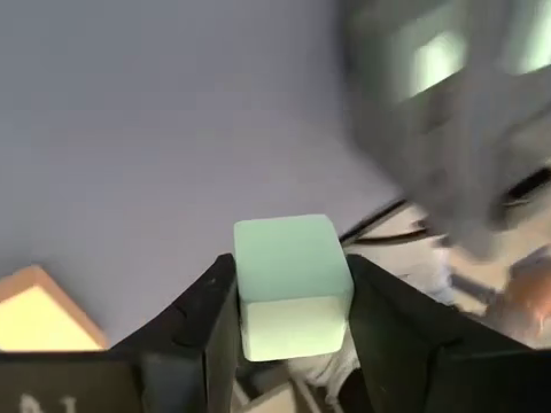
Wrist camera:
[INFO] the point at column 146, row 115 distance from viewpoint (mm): 137
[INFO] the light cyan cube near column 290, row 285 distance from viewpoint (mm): 93
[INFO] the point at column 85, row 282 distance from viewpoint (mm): 164
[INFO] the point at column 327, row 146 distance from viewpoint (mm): 191
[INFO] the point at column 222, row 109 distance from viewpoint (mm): 151
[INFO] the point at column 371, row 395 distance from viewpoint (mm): 84
